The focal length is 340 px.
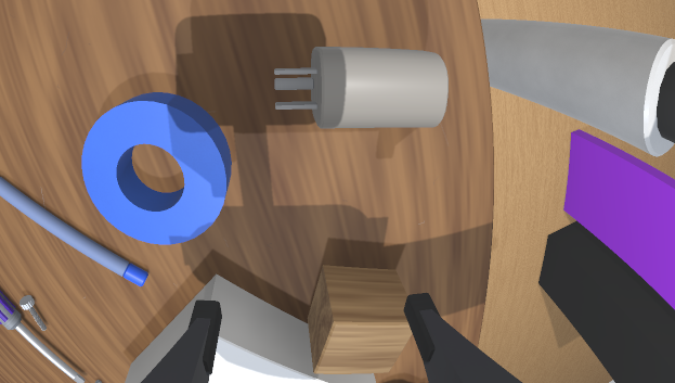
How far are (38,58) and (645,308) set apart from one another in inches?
65.08

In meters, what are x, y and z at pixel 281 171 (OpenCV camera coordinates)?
(-0.026, -0.009, 0.158)

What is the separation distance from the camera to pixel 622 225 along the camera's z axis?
1.003 m

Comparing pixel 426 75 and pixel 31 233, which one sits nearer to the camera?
pixel 426 75

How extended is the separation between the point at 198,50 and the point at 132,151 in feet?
0.191

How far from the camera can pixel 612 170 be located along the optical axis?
39.70 inches

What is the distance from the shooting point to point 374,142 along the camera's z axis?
0.159 m

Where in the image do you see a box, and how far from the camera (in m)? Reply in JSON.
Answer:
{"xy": [260, 367], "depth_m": 0.158}

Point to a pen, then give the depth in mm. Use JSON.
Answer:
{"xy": [64, 230], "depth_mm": 143}

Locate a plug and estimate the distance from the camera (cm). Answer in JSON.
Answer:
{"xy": [371, 88], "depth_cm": 11.0}

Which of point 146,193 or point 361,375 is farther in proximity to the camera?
point 361,375

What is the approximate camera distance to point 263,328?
0.568 feet

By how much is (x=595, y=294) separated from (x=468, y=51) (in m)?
1.503

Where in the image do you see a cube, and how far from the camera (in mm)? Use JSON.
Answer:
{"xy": [358, 320], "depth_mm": 152}

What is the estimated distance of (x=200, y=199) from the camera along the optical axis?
13.7cm

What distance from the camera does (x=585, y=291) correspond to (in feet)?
3.883

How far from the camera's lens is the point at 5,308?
158 mm

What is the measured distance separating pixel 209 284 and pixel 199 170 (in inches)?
3.02

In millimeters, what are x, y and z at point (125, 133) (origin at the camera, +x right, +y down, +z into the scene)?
(-86, -23, 118)

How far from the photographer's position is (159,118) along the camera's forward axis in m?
0.118

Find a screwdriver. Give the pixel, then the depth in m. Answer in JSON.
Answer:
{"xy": [5, 310], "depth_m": 0.157}
